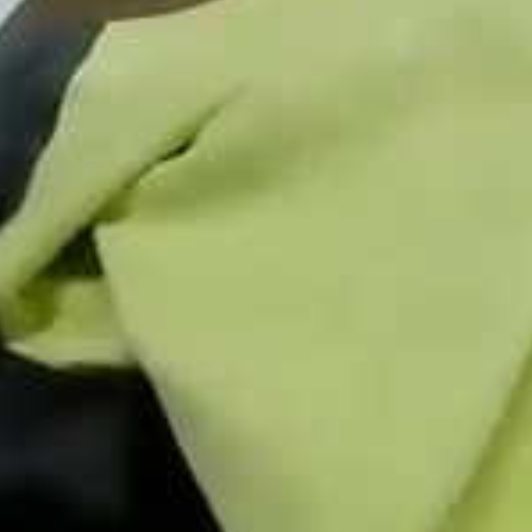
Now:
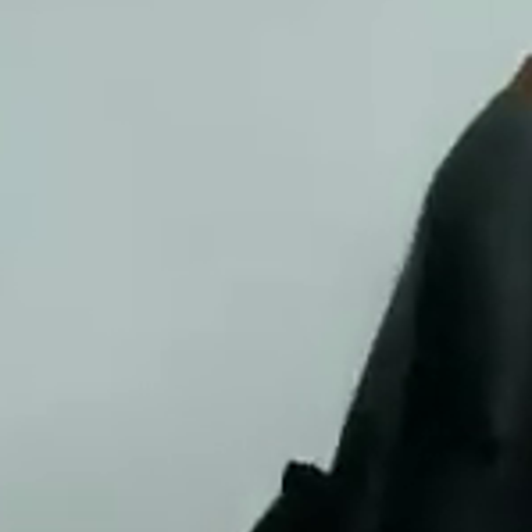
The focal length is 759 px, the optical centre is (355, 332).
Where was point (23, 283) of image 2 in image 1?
out of view
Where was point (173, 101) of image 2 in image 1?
out of view
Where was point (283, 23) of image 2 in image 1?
out of view
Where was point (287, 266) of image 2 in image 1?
out of view
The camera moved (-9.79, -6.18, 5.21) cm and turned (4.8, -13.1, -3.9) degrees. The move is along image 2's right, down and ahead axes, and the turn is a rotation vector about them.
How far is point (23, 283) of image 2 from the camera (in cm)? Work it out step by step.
Match in image 1: out of view, so can't triangulate
Depth ≈ 27.0 cm
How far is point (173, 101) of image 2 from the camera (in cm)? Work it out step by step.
Match in image 1: out of view, so can't triangulate
Depth ≈ 31.2 cm
